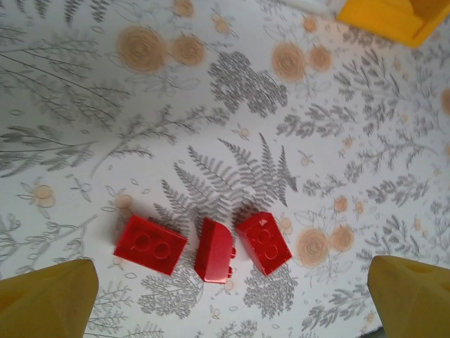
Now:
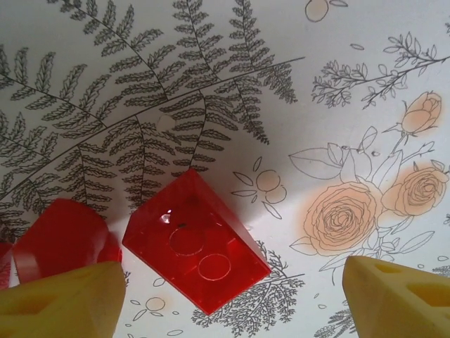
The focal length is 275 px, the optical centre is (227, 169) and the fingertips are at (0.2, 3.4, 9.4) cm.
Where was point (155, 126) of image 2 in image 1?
[248, 193]
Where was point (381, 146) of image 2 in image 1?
[327, 215]
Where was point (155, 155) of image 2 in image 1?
[246, 204]
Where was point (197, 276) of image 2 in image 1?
[264, 255]
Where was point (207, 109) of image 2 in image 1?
[267, 189]
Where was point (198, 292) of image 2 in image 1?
[264, 263]
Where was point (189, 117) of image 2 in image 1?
[261, 191]
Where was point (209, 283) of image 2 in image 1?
[268, 260]
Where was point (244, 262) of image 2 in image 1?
[282, 251]
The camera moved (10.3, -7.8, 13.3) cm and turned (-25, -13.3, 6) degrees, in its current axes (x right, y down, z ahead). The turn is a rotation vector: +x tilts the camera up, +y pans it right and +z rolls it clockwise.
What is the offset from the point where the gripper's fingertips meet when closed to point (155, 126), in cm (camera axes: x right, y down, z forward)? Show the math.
In image 1: (248, 193)
Lens distortion: small
Without the rotation = (248, 193) rotated by (25, 13.3, -6) degrees = (315, 60)
Disparity in x = 315 − 155 = 160 px
Pixels from centre = 315 − 227 = 88 px
Depth = (focal length × move right − pixels from centre × move ahead) ÷ disparity = (275 × 10.3 − 88 × 13.3) ÷ 160 = (2832.5 − 1170.4) ÷ 160 = 1662.1 ÷ 160 = 10.4 cm
Right of the camera = (x − centre x) × depth ÷ focal length = (155 − 227) × 10.4 ÷ 275 = -2.7 cm
Down from the camera = (y − centre y) × depth ÷ focal length = (126 − 169) × 10.4 ÷ 275 = -1.6 cm
From the fingertips = (right, down, depth) − fingertips = (-2.7, -1.6, 10.4) − (0.2, 3.4, 9.4) = (-2.9, -5.0, 1.0) cm
If I closed now, would that point be between the fingertips? no
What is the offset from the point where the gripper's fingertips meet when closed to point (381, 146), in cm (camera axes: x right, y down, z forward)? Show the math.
In image 1: (327, 215)
Lens distortion: small
Without the rotation = (327, 215) rotated by (25, 13.3, -6) degrees = (412, 74)
Disparity in y = 74 − 146 = -72 px
Pixels from centre = 74 − 169 = -95 px
Depth = (focal length × move down − pixels from centre × move ahead) ÷ disparity = (275 × (-7.8) − (-95) × 13.3) ÷ (-72) = (-2145 − (-1263.5)) ÷ (-72) = -881.5 ÷ (-72) = 12.2 cm
Right of the camera = (x − centre x) × depth ÷ focal length = (381 − 227) × 12.2 ÷ 275 = 6.8 cm
Down from the camera = (y − centre y) × depth ÷ focal length = (146 − 169) × 12.2 ÷ 275 = -1.0 cm
From the fingertips = (right, down, depth) − fingertips = (6.8, -1.0, 12.2) − (0.2, 3.4, 9.4) = (6.6, -4.4, 2.8) cm
If I closed now, would that point be between the fingertips? no
